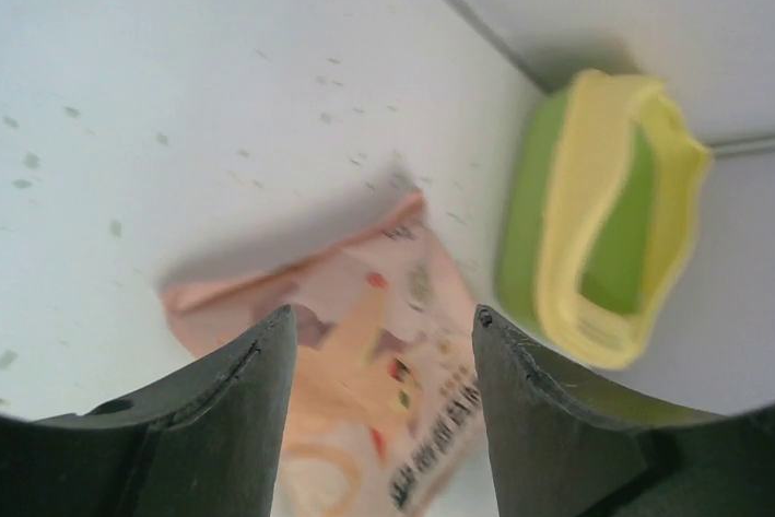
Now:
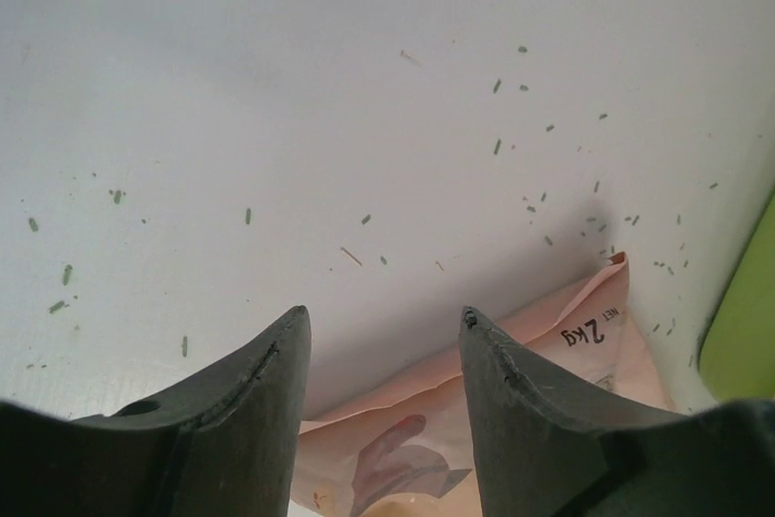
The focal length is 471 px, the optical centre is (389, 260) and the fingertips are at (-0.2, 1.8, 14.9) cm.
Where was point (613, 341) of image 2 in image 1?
[422, 241]
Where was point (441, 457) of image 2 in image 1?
[311, 311]
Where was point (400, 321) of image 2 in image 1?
[273, 229]
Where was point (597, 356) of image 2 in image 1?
[413, 250]
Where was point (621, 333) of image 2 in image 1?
[427, 238]
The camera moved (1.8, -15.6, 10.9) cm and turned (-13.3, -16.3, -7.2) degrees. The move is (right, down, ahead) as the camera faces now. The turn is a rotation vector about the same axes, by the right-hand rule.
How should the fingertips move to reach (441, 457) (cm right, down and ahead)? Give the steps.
Same point in image 1: (311, 311)
Lens distortion: small
Corrected for the turn = (311, 311) rotated by (13.3, 16.3, 7.2) degrees = (447, 199)
Parallax in y = 199 − 457 = -258 px
Pixels from centre = 199 − 260 = -61 px
Depth = (focal length × move down − pixels from centre × move ahead) ÷ parallax = (471 × (-15.6) − (-61) × 10.9) ÷ (-258) = (-7347.6 − (-664.9)) ÷ (-258) = -6682.7 ÷ (-258) = 25.9 cm
Right of the camera = (x − centre x) × depth ÷ focal length = (441 − 389) × 25.9 ÷ 471 = 2.9 cm
Down from the camera = (y − centre y) × depth ÷ focal length = (457 − 260) × 25.9 ÷ 471 = 10.8 cm
From the fingertips = (right, down, depth) − fingertips = (2.9, 10.8, 25.9) − (-0.2, 1.8, 14.9) = (3.1, 9.0, 11.0) cm
Between the fingers? no
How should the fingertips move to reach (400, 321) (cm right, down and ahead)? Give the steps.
Same point in image 1: (273, 229)
Lens distortion: small
Corrected for the turn = (273, 229) rotated by (13.3, 16.3, 7.2) degrees = (419, 111)
Parallax in y = 111 − 321 = -210 px
Pixels from centre = 111 − 260 = -149 px
Depth = (focal length × move down − pixels from centre × move ahead) ÷ parallax = (471 × (-15.6) − (-149) × 10.9) ÷ (-210) = (-7347.6 − (-1624.1)) ÷ (-210) = -5723.5 ÷ (-210) = 27.3 cm
Right of the camera = (x − centre x) × depth ÷ focal length = (400 − 389) × 27.3 ÷ 471 = 0.6 cm
Down from the camera = (y − centre y) × depth ÷ focal length = (321 − 260) × 27.3 ÷ 471 = 3.5 cm
From the fingertips = (right, down, depth) − fingertips = (0.6, 3.5, 27.3) − (-0.2, 1.8, 14.9) = (0.8, 1.7, 12.4) cm
Between the fingers? no
